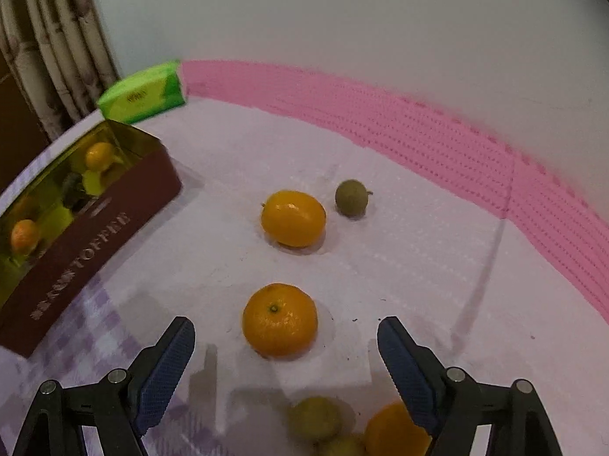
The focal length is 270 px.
| width of the orange near (280, 320) in scene | 4 cm |
